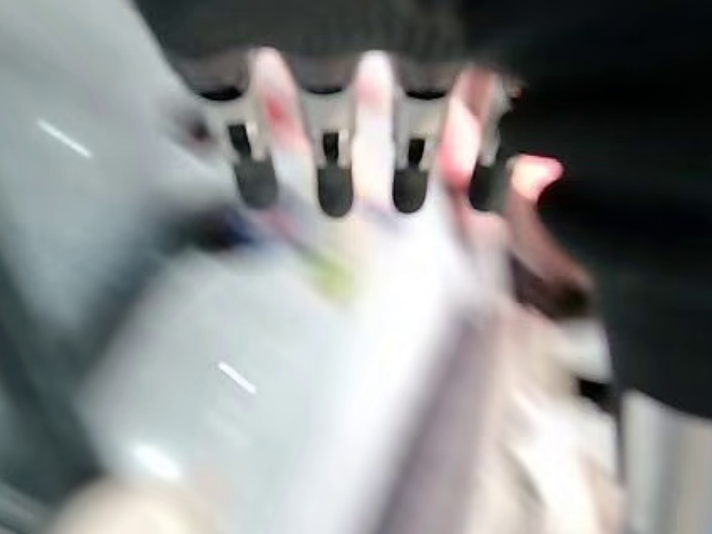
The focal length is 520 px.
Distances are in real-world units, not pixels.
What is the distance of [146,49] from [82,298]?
0.258 meters

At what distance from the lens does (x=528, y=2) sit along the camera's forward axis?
4.7 cm

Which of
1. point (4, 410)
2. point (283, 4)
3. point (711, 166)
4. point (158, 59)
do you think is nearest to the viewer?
point (711, 166)

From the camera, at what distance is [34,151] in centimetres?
44.1

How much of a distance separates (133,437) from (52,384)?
9.6 cm

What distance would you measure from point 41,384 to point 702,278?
474mm

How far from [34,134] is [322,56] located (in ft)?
1.492

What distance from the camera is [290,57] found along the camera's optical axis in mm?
80

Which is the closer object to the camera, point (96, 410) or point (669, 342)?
point (669, 342)

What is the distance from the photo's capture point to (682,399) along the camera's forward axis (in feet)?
0.351

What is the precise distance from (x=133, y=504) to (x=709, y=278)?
47.9cm

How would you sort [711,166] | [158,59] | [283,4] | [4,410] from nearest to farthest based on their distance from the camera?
1. [711,166]
2. [283,4]
3. [4,410]
4. [158,59]

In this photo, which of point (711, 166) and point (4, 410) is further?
point (4, 410)

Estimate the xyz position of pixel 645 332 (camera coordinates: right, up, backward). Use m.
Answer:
(0.045, -0.010, -0.079)

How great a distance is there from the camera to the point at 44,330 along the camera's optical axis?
16.84 inches

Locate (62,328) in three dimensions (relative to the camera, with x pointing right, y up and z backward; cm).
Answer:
(-24.7, -5.3, -44.2)

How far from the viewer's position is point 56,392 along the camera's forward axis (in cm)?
42.7

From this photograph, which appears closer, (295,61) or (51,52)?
(295,61)

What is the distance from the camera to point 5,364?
398 millimetres

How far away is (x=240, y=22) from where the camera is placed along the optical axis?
7.3cm

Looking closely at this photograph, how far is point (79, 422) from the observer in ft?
1.443

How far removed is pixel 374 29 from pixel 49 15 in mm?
507

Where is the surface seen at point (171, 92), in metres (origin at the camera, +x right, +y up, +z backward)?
(-0.191, 0.178, -0.574)
